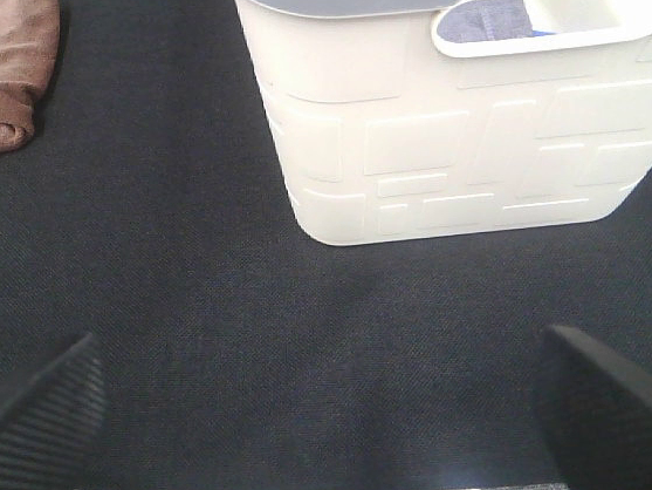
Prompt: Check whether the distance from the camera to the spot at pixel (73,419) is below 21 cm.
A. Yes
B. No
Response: A. Yes

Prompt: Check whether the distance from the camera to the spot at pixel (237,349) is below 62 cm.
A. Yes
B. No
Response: A. Yes

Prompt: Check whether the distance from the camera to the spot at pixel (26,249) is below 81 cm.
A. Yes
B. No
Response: A. Yes

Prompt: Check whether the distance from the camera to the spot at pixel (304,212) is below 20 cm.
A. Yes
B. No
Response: B. No

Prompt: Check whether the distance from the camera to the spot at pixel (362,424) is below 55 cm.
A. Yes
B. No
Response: A. Yes

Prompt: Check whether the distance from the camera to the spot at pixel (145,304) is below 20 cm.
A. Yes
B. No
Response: B. No

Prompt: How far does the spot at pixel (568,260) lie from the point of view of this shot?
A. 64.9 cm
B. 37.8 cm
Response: B. 37.8 cm

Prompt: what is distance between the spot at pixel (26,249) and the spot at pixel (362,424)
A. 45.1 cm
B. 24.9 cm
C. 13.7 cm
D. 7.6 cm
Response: B. 24.9 cm

